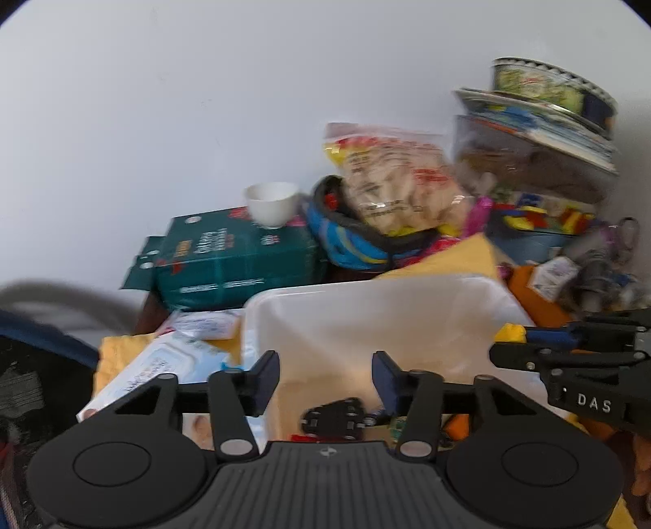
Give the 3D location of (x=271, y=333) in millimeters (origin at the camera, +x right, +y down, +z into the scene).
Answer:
(-48, 40, 264)

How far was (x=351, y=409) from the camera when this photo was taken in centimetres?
29.3

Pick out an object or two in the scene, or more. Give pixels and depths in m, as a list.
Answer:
- black toy car (336, 417): 0.286 m

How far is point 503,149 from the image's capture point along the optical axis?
42.5 centimetres

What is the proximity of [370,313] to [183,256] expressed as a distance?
0.300 m

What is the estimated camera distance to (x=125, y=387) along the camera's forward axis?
0.221 metres

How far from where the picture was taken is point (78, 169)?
425 mm

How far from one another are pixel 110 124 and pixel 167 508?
0.632 m

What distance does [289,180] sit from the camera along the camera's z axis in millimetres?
565

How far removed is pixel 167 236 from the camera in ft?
1.583

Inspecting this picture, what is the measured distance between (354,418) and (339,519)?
25.9 centimetres

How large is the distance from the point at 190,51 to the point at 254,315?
1.606 ft

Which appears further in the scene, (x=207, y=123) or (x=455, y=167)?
(x=455, y=167)

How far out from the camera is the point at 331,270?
0.527 m

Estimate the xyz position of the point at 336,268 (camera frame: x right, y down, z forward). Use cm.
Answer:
(1.7, -3.4, 52.9)

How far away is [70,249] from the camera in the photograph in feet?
1.690

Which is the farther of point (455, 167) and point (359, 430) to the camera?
point (455, 167)

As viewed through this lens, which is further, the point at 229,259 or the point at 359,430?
the point at 229,259
